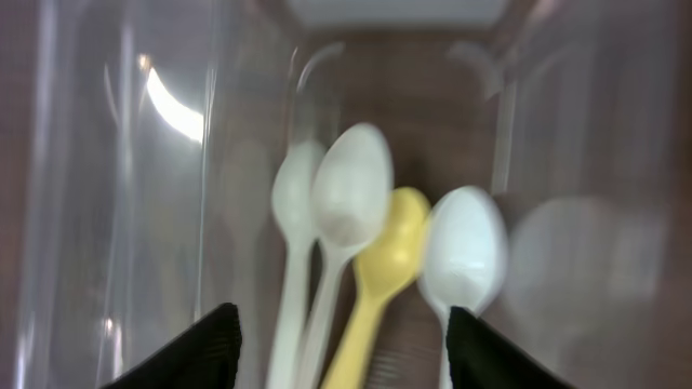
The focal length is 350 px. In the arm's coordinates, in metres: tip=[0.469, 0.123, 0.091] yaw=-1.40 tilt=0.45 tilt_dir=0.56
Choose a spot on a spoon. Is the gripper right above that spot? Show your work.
Spoon: at (387, 264)
Spot straight below the gripper: (370, 265)
Gap right in the picture ≈ 0.007 m
Gap up in the picture ≈ 0.001 m
Picture right, in the arm's axes = (cos(yaw), sin(yaw)) = (cos(-1.40), sin(-1.40)) = (0.170, -0.985)
Picture up, in the arm's axes = (-sin(yaw), cos(yaw)) = (0.985, 0.170)
Move = gap right × picture right + gap up × picture up = 0.007 × (0.170, -0.985) + 0.001 × (0.985, 0.170) = (0.002, -0.007) m
New position = tip + move = (0.469, 0.123) + (0.002, -0.007) = (0.471, 0.116) m
Distance to move = √(0.002² + (-0.007)²) = 0.007 m
Lined up (within 0.02 m)? 0.007 < 0.02, so yes
